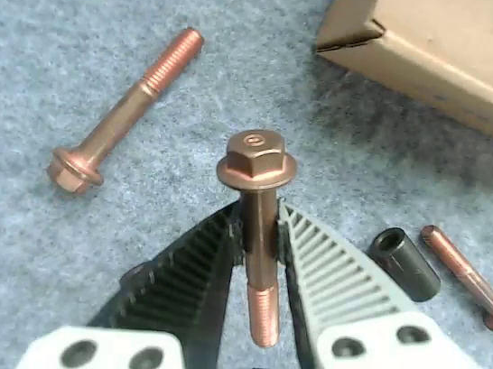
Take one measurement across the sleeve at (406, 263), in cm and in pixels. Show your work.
True size ≈ 3.6 cm
Edges: (377, 235), (436, 293)
Apparent size = √((436 - 377)² + (293 - 235)²) = 83 px
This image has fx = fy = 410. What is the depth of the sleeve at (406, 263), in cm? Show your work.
Depth = focal length × true size / apparent size = 410 × 3.6 / 83 = 17.8 cm
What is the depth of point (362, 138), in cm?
18.4
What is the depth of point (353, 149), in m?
0.18
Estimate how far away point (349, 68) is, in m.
0.17
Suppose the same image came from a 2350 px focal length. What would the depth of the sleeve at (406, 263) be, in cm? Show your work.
Depth = focal length × true size / apparent size = 2350 × 3.6 / 83 = 101.9 cm
